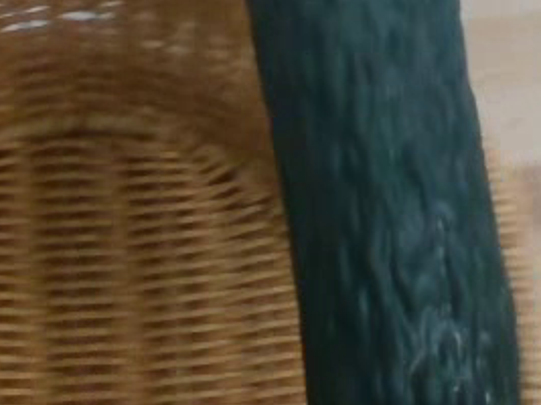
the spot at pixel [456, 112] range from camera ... 15 centimetres
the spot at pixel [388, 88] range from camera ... 15 centimetres
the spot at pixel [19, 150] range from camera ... 36 centimetres
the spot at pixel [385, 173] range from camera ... 15 centimetres
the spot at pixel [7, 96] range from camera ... 36 centimetres
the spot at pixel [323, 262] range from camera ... 15 centimetres
